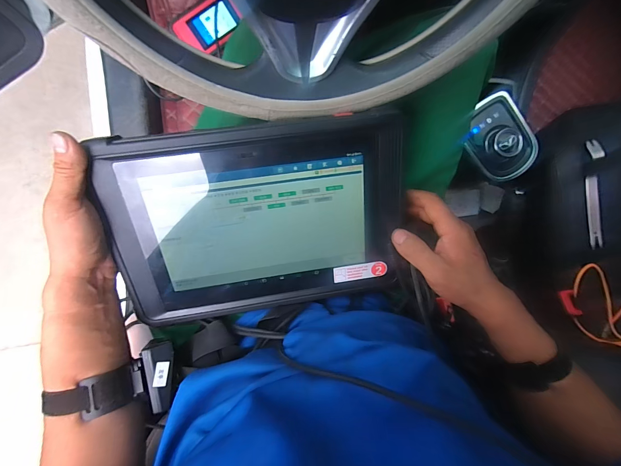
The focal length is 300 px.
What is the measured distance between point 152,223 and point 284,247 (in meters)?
0.136

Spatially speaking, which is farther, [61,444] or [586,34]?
[586,34]

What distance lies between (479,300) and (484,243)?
25.4 cm

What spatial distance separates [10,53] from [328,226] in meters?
0.719

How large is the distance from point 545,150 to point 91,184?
0.656 meters

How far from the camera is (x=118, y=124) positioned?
654 mm

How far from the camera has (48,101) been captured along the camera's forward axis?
3.278 feet

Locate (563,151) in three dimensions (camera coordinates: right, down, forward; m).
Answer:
(0.439, -0.142, 0.523)

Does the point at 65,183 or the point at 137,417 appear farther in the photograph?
the point at 137,417

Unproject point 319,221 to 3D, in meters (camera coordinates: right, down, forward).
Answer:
(0.009, -0.012, 0.328)

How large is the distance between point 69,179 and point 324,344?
10.57 inches

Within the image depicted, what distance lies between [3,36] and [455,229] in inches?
32.67

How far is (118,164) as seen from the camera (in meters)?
0.273

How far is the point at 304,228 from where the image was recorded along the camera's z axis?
12.92 inches

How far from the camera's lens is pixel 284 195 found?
1.013 ft

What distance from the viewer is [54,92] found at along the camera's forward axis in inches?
38.92

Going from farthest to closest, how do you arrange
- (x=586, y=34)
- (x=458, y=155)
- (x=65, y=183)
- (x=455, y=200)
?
(x=586, y=34), (x=455, y=200), (x=458, y=155), (x=65, y=183)

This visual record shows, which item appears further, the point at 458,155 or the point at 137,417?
the point at 458,155

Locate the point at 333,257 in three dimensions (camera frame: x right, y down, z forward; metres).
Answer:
(0.027, 0.028, 0.346)

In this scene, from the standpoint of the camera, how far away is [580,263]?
0.557 metres

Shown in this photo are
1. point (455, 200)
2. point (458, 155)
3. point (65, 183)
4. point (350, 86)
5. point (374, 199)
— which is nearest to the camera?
point (65, 183)

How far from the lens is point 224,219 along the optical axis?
1.018 ft

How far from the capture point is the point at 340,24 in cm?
25.3
